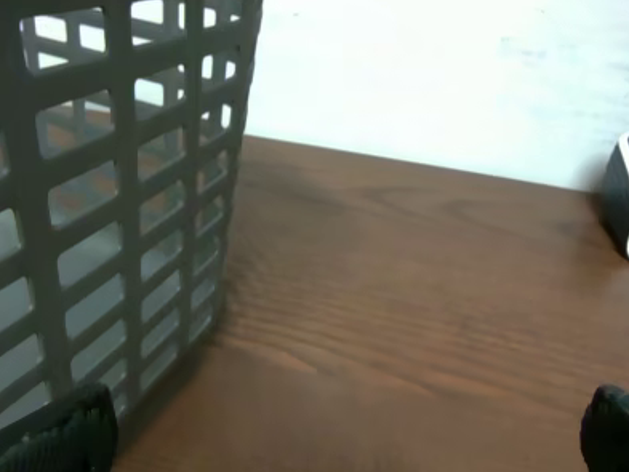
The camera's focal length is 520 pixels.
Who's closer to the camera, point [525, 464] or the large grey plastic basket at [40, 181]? The large grey plastic basket at [40, 181].
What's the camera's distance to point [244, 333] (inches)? The camera is 13.5 inches from point [244, 333].
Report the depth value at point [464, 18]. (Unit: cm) Approximately 52.0 centimetres.
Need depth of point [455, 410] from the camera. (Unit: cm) Maybe 30.4 centimetres.
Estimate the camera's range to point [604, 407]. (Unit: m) About 0.086 metres.
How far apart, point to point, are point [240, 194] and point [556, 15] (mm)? Close to 360 millimetres.
